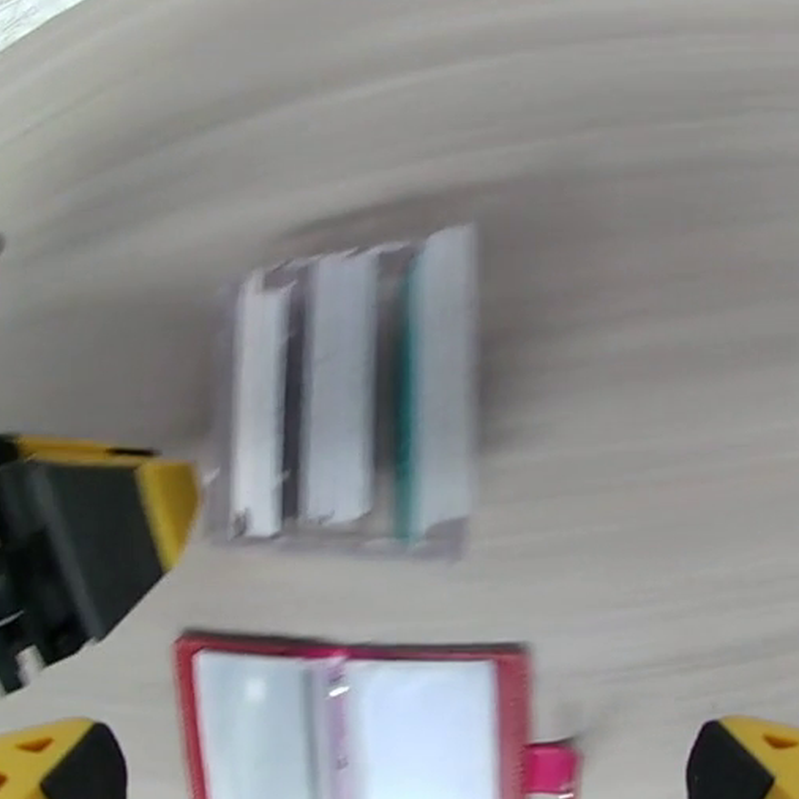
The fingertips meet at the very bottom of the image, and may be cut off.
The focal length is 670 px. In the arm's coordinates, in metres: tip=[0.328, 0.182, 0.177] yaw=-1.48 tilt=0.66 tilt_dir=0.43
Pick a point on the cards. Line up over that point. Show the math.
Cards: at (343, 412)
Where the gripper would land: (533, 626)
Error right in the picture ≈ -0.051 m
Error up in the picture ≈ 0.074 m
Picture right, in the arm's axes = (cos(yaw), sin(yaw)) = (cos(-1.48), sin(-1.48)) = (0.091, -0.996)
Picture up, in the arm's axes = (-sin(yaw), cos(yaw)) = (0.996, 0.091)
Move = error right · picture right + error up · picture up = -0.051 · (0.091, -0.996) + 0.074 · (0.996, 0.091) = (0.069, 0.058) m
Target = tip + move = (0.328, 0.182) + (0.069, 0.058) = (0.397, 0.240) m
Distance to move = √(0.069² + 0.058²) = 0.090 m
Lined up before moving (within 0.02 m)? 0.090 ≥ 0.02, so no
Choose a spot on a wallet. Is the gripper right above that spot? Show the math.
Wallet: at (423, 760)
Where the gripper would land: (533, 626)
Error right in the picture ≈ -0.044 m
Error up in the picture ≈ -0.058 m
Picture right, in the arm's axes = (cos(yaw), sin(yaw)) = (cos(-1.48), sin(-1.48)) = (0.091, -0.996)
Picture up, in the arm's axes = (-sin(yaw), cos(yaw)) = (0.996, 0.091)
Move = error right · picture right + error up · picture up = -0.044 · (0.091, -0.996) + (-0.058) · (0.996, 0.091) = (-0.062, 0.039) m
Target = tip + move = (0.328, 0.182) + (-0.062, 0.039) = (0.266, 0.221) m
Distance to move = √((-0.062)² + 0.039²) = 0.073 m
Lined up (within 0.02 m)? 0.073 ≥ 0.02, so no
